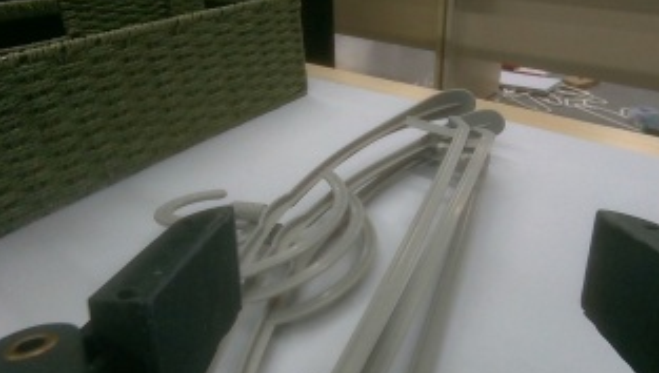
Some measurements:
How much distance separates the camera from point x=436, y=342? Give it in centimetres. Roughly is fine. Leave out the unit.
24
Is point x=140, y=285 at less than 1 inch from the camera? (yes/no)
No
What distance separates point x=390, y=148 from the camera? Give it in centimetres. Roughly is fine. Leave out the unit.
44
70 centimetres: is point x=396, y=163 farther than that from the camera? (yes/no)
No
